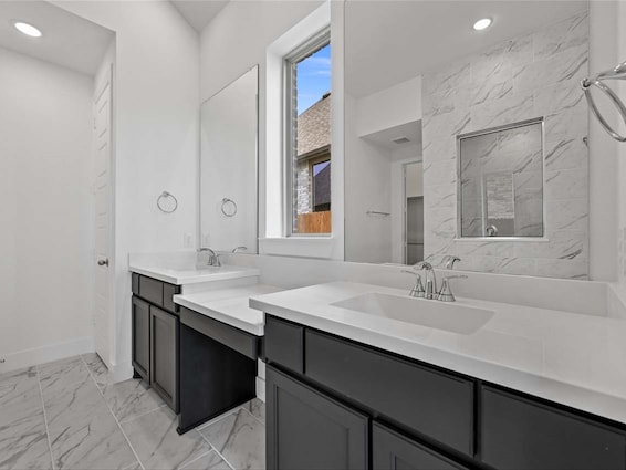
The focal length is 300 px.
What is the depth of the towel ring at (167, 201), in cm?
244.1
